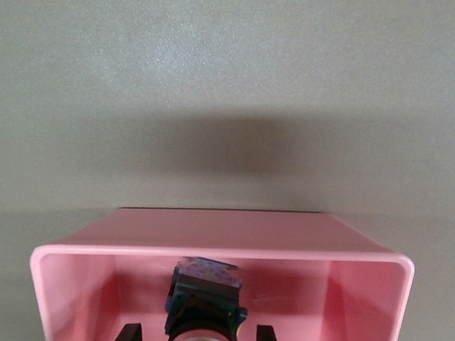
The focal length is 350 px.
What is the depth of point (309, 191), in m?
0.19
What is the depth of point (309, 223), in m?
0.18
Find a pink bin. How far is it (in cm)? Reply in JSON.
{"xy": [331, 290], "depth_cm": 20.5}
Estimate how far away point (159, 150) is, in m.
0.19
